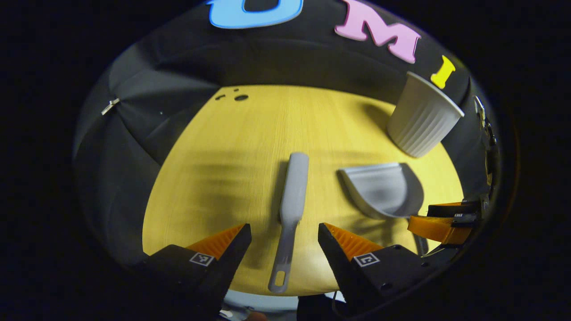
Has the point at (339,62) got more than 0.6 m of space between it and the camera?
no
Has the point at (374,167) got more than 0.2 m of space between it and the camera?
yes
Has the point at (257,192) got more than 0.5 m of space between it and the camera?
no
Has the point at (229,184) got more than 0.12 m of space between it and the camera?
yes
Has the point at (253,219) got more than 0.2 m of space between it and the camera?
yes
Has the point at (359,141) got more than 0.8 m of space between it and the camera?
no
